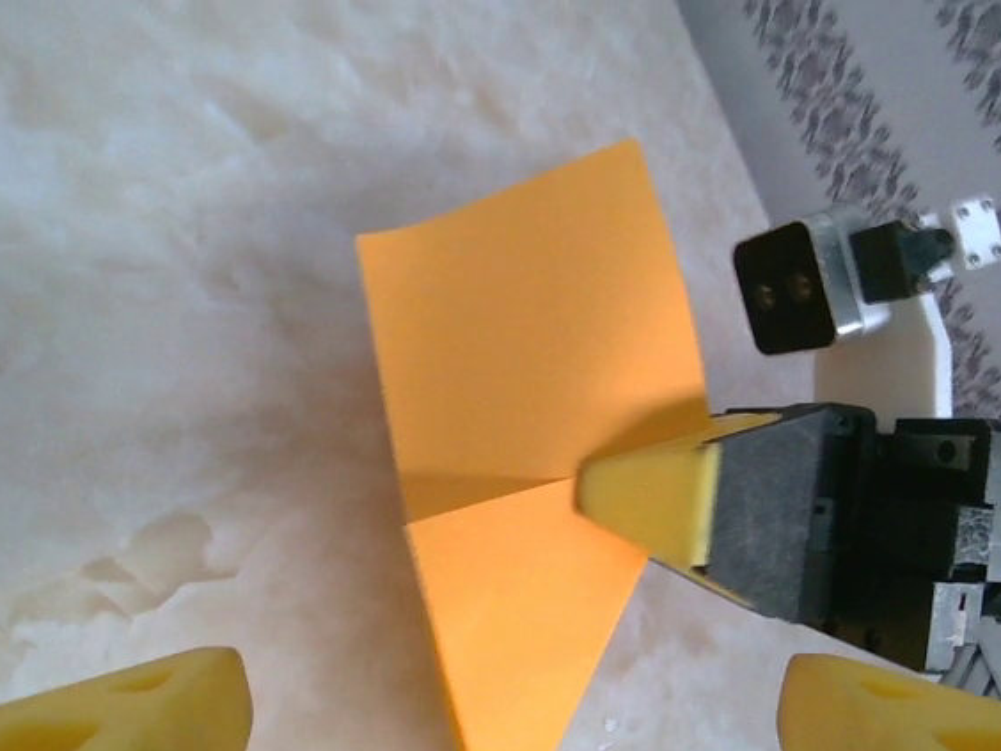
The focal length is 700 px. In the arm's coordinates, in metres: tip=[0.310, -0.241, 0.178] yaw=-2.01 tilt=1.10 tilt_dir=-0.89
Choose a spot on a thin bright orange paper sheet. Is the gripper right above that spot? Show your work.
Thin bright orange paper sheet: pixel (533, 324)
Spot straight below the gripper: (147, 737)
Error right in the picture ≈ 0.048 m
Error up in the picture ≈ 0.109 m
Picture right, in the arm's axes = (cos(yaw), sin(yaw)) = (cos(-2.01), sin(-2.01)) = (-0.425, -0.905)
Picture up, in the arm's axes = (-sin(yaw), cos(yaw)) = (0.905, -0.425)
Move = error right · picture right + error up · picture up = 0.048 · (-0.425, -0.905) + 0.109 · (0.905, -0.425) = (0.078, -0.090) m
Target = tip + move = (0.310, -0.241) + (0.078, -0.090) = (0.388, -0.331) m
Distance to move = √(0.078² + (-0.090)²) = 0.119 m
Lined up (within 0.02 m)? 0.119 ≥ 0.02, so no
